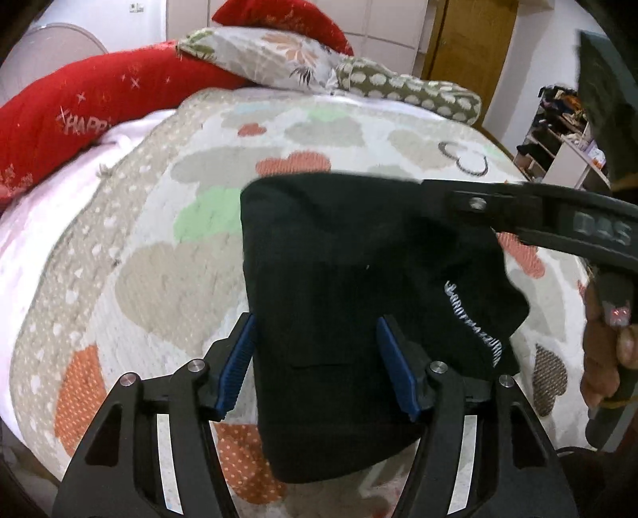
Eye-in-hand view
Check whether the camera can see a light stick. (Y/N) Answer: N.
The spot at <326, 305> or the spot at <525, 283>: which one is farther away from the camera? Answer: The spot at <525, 283>.
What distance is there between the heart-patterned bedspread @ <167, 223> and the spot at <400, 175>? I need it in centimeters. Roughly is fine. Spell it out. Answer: Twenty-eight centimetres.
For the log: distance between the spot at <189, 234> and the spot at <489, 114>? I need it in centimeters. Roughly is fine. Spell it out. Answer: Three hundred forty-one centimetres.
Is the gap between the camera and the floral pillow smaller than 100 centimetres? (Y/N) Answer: Y.
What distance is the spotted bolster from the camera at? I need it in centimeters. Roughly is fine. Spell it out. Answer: Fifty centimetres.
